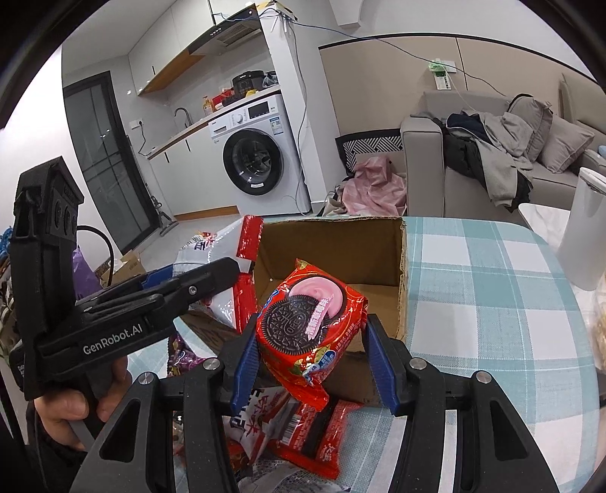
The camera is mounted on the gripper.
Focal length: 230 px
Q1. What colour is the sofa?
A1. Grey

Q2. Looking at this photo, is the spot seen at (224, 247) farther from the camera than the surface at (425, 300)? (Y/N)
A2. N

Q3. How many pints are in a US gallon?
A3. 8 pints

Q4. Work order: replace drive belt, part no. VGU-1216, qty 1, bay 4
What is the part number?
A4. VGU-1216

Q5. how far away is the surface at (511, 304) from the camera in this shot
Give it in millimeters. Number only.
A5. 209

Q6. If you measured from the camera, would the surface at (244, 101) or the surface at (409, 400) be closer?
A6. surface at (409, 400)

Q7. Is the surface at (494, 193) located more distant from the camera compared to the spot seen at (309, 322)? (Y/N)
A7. Y

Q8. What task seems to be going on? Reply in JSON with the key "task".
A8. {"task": "moving snack packets with a gripper at a cardboard box"}

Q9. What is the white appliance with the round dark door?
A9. It is a front-loading washing machine.

